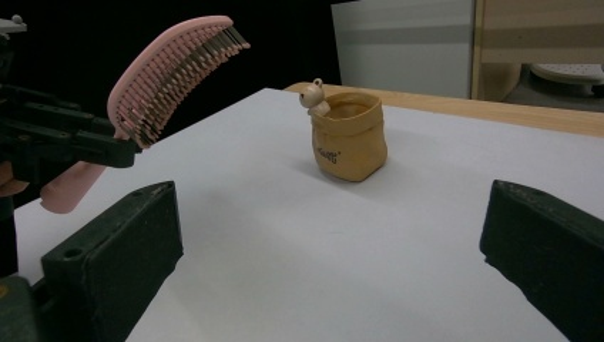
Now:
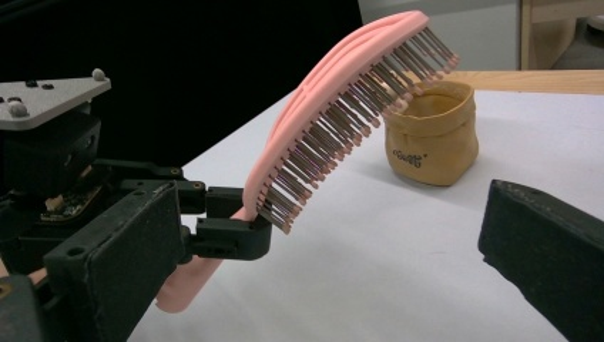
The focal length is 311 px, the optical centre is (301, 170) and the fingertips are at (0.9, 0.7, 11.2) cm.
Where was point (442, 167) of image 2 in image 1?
[354, 164]
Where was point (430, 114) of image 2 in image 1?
[343, 117]
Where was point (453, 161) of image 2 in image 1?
[363, 160]
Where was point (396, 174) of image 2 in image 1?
[321, 170]
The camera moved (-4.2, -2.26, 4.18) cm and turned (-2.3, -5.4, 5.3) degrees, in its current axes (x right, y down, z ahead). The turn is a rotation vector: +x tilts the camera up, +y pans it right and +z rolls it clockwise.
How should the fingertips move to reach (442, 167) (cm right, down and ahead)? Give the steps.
Match in image 1: (354, 164)
Lens distortion: small
Corrected for the turn = (354, 164) rotated by (2.3, 5.4, -5.3) degrees = (383, 145)
Shift in x = 383 - 442 = -59 px
Pixels from centre = 383 - 301 = 82 px
Depth = (focal length * move right - pixels from centre * move ahead) / shift = (311 * (-4.2) - 82 * 4.18) / (-59) = (-1306.2 - 342.76) / (-59) = -1648.96 / (-59) = 27.9 cm
Right of the camera = (x - centre x) * depth / focal length = (442 - 301) * 27.9 / 311 = 12.6 cm
Down from the camera = (y - centre y) * depth / focal length = (167 - 170) * 27.9 / 311 = -0.3 cm
Offset = (right, down, depth) - fingertips = (12.6, -0.3, 27.9) - (0.9, 0.7, 11.2) = (11.7, -1.0, 16.7) cm
Between the fingers? no
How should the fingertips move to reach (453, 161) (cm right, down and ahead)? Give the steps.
Match in image 1: (363, 160)
Lens distortion: small
Corrected for the turn = (363, 160) rotated by (2.3, 5.4, -5.3) degrees = (392, 140)
Shift in x = 392 - 453 = -61 px
Pixels from centre = 392 - 301 = 91 px
Depth = (focal length * move right - pixels from centre * move ahead) / shift = (311 * (-4.2) - 91 * 4.18) / (-61) = (-1306.2 - 380.38) / (-61) = -1686.58 / (-61) = 27.6 cm
Right of the camera ≈ 13.7 cm
Down from the camera ≈ -0.8 cm
Offset = (right, down, depth) - fingertips = (13.7, -0.8, 27.6) - (0.9, 0.7, 11.2) = (12.8, -1.5, 16.4) cm
Between the fingers? no
